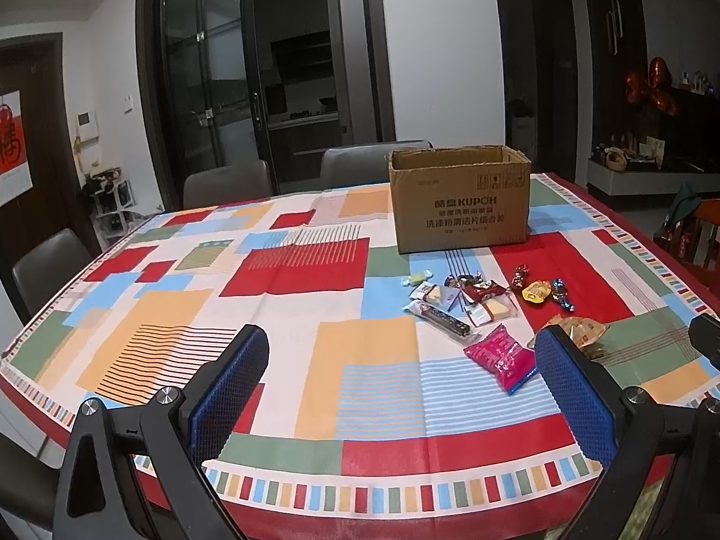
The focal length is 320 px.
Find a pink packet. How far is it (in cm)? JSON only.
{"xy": [511, 363], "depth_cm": 30.1}
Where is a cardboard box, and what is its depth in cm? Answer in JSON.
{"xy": [450, 197], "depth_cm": 51.7}
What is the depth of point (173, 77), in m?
1.492
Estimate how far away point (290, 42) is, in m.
3.140
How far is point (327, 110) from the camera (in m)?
3.595
